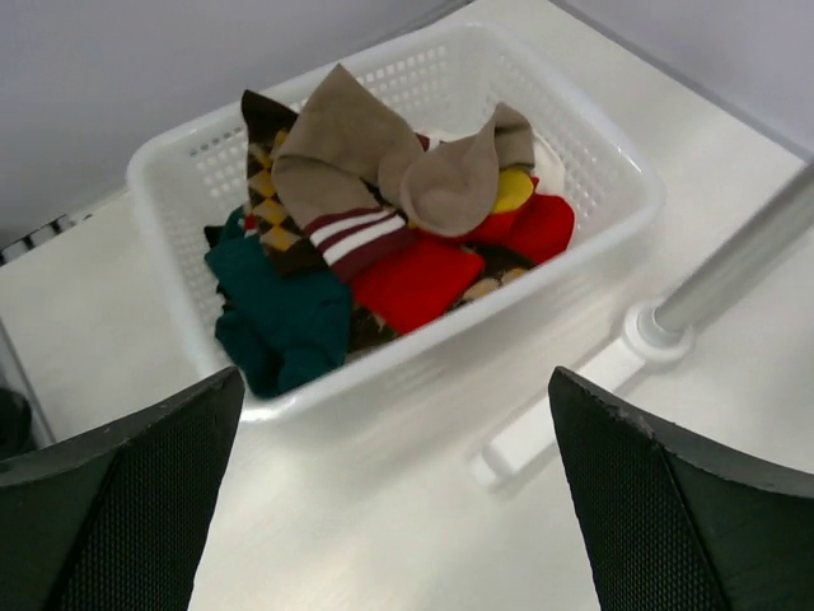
left/right shift for the basket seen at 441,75	right 38 mm
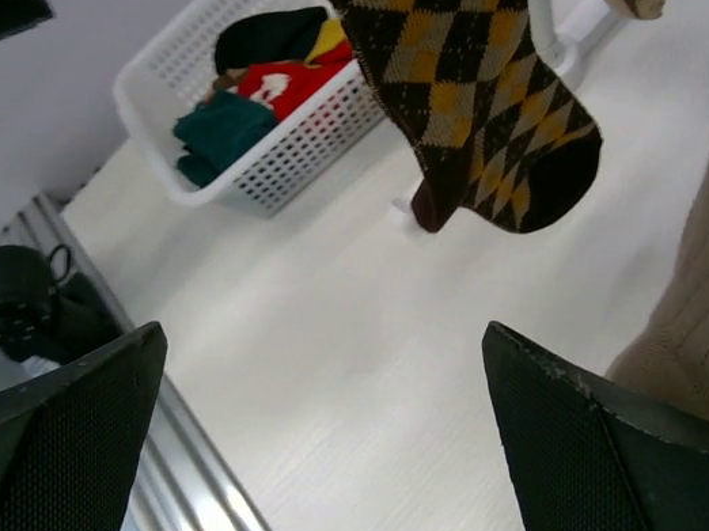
left/right shift for the argyle sock seen at 431,4	right 35 mm
